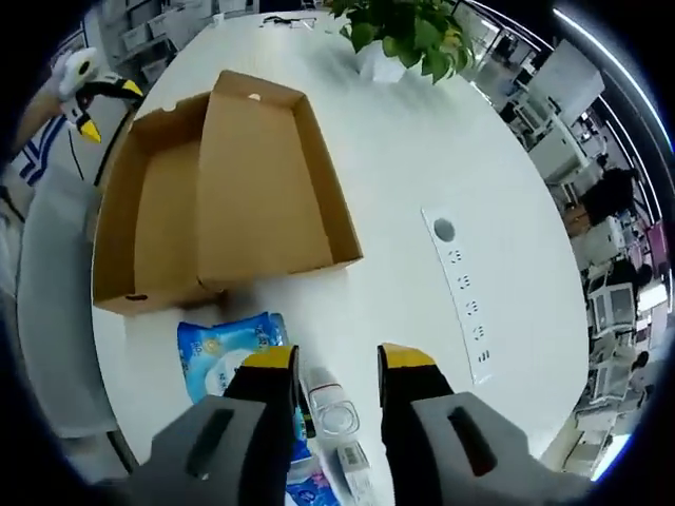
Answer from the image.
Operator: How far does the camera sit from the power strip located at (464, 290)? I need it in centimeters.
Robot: 29 cm
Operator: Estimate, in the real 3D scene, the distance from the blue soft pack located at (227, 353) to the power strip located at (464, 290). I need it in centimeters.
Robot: 32 cm
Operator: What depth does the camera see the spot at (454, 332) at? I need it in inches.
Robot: 10 in
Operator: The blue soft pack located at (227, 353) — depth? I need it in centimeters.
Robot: 18 cm
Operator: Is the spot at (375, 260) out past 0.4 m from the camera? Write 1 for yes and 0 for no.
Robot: 0
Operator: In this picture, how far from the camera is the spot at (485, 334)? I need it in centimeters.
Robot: 27 cm
